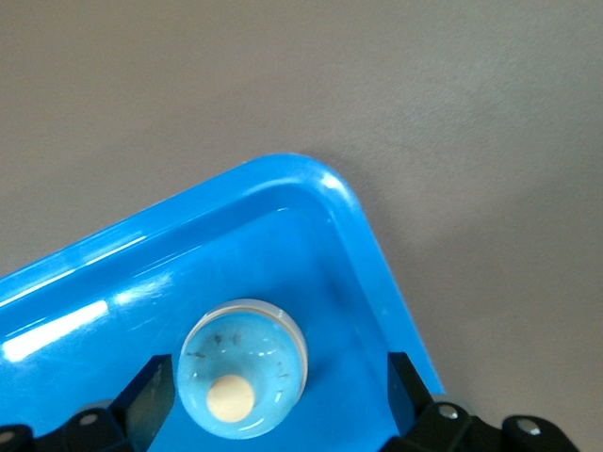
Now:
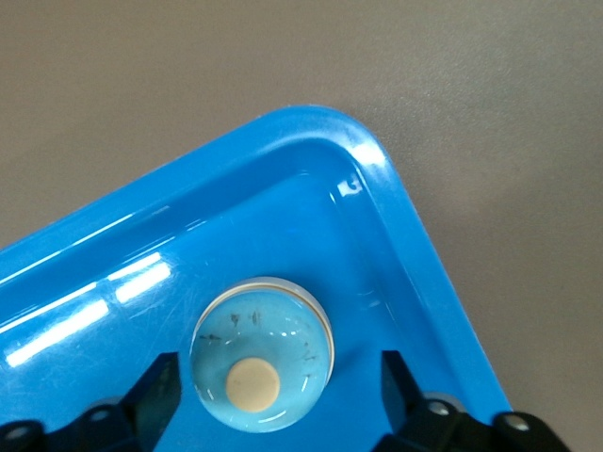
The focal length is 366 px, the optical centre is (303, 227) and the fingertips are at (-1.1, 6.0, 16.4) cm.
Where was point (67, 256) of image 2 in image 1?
[78, 275]
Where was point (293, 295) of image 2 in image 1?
[270, 317]
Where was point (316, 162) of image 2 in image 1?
[295, 200]
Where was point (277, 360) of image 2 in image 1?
[253, 377]
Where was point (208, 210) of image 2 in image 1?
[200, 238]
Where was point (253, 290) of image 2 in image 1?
[236, 312]
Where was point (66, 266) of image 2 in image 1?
[76, 283]
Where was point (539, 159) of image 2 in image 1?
[498, 201]
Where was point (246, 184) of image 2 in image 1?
[233, 217]
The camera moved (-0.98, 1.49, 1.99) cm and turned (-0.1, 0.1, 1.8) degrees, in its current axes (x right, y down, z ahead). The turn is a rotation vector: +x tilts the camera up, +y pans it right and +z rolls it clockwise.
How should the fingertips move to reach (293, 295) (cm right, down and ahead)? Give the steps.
Same point in image 1: (270, 317)
Lens distortion: small
Corrected for the turn = (270, 317) rotated by (0.1, -0.1, -1.8) degrees = (272, 317)
Disparity in y = 317 - 295 = 22 px
Pixels from centre = 317 - 227 = 90 px
Depth = (focal length * move down - pixels from centre * move ahead) / disparity = (366 * 1.49 - 90 * 1.99) / 22 = (545.34 - 179.1) / 22 = 366.24 / 22 = 16.6 cm
Right of the camera = (x - centre x) * depth / focal length = (293 - 303) * 16.6 / 366 = -0.5 cm
Down from the camera = (y - centre y) * depth / focal length = (295 - 227) * 16.6 / 366 = 3.1 cm
Offset = (right, down, depth) - fingertips = (-0.5, 3.1, 16.6) - (-1.1, 6.0, 16.4) = (0.6, -2.9, 0.2) cm
Would the fingertips close on that exact spot? no
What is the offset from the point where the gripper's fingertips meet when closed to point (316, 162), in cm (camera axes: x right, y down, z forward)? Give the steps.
Same point in image 1: (295, 200)
Lens distortion: small
Corrected for the turn = (295, 200) rotated by (0.1, -0.1, -1.8) degrees = (294, 200)
Disparity in y = 200 - 162 = 38 px
Pixels from centre = 200 - 227 = -27 px
Depth = (focal length * move down - pixels from centre * move ahead) / disparity = (366 * 1.49 - (-27) * 1.99) / 38 = (545.34 - (-53.73)) / 38 = 599.07 / 38 = 15.8 cm
Right of the camera = (x - centre x) * depth / focal length = (316 - 303) * 15.8 / 366 = 0.6 cm
Down from the camera = (y - centre y) * depth / focal length = (162 - 227) * 15.8 / 366 = -2.8 cm
Offset = (right, down, depth) - fingertips = (0.6, -2.8, 15.8) - (-1.1, 6.0, 16.4) = (1.7, -8.8, -0.6) cm
Would the fingertips close on that exact spot? no
